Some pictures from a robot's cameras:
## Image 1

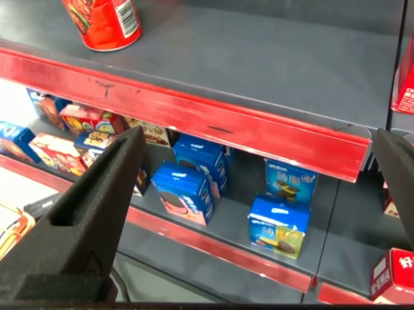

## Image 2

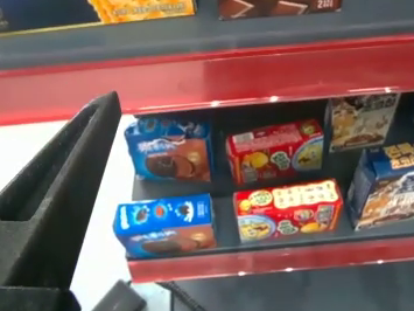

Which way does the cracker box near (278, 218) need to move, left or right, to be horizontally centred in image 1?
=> Left.
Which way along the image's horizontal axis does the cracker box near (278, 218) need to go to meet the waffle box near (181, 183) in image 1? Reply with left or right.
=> Left.
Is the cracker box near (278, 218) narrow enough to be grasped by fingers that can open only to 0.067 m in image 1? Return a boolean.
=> False
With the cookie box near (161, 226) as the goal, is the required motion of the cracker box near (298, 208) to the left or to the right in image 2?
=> Left.
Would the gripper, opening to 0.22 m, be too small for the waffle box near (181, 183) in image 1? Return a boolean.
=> False
